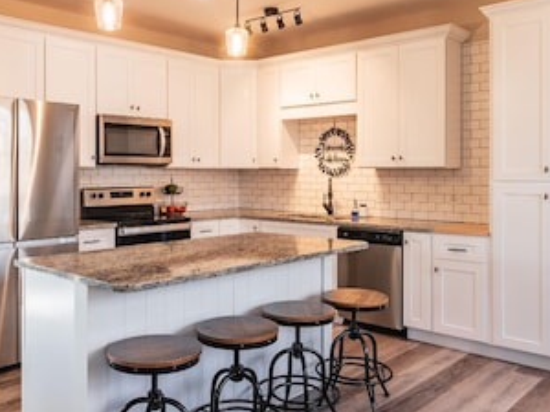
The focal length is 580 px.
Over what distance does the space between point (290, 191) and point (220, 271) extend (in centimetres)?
359

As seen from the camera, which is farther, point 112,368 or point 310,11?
point 310,11

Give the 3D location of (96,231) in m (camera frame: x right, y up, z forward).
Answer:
(-1.33, -0.19, 4.30)

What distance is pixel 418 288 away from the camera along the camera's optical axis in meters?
4.41

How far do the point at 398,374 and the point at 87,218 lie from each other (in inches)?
110

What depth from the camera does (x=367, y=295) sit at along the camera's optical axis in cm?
323

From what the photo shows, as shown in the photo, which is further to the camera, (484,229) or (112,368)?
(484,229)

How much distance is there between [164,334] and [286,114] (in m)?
3.37

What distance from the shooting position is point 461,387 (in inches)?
140

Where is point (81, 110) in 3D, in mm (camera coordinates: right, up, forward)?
(-1559, 769, 4618)

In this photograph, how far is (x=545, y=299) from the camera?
3.81m

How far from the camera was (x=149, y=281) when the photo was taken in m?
2.12

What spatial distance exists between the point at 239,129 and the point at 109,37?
1.53 metres

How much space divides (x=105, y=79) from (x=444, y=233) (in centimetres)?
297

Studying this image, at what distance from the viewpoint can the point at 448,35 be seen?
4.47m

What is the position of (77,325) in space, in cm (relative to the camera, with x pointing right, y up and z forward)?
(-79, -47, 231)

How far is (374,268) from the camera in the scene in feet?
15.1

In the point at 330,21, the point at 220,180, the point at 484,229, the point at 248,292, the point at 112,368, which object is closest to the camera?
the point at 112,368

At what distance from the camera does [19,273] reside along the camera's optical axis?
3777 mm

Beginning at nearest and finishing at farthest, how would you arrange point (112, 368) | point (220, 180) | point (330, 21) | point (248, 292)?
point (112, 368) < point (248, 292) < point (330, 21) < point (220, 180)

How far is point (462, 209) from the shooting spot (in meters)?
4.80

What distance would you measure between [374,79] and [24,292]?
333 centimetres

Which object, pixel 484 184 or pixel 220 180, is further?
pixel 220 180
